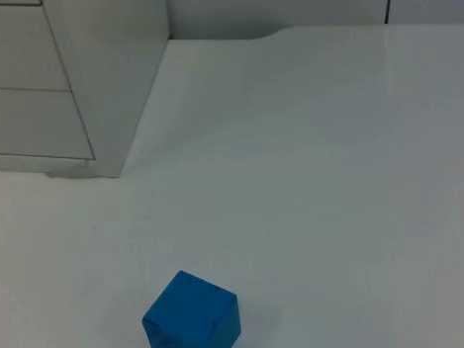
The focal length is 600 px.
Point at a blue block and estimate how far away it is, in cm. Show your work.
Position in the image: (192, 321)
Endpoints: (154, 303), (232, 344)
Apparent size = sqrt((232 - 154)^2 + (344 - 303)^2) = 88 px
True size: about 6.6 cm
Distance = focal length * true size / apparent size = 600 * 6.6 / 88 = 45.0 cm
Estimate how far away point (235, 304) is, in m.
0.426
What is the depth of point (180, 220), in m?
0.538
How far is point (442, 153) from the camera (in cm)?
57.0
